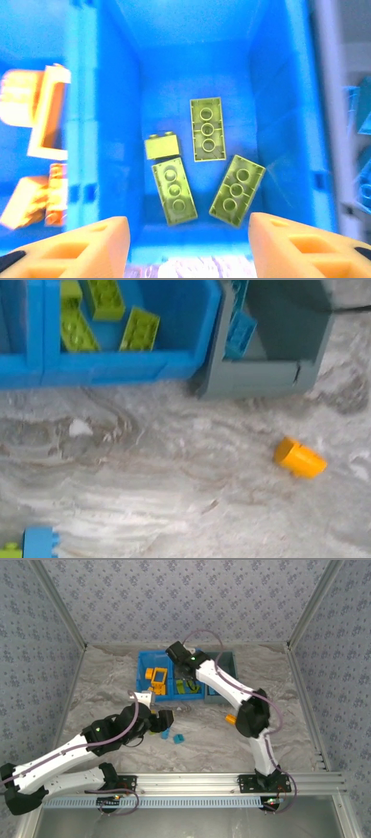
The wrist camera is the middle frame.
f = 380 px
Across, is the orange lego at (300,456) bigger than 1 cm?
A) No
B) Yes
B
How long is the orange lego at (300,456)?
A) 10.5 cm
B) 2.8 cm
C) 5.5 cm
C
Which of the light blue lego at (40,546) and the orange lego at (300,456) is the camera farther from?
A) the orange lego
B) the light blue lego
A
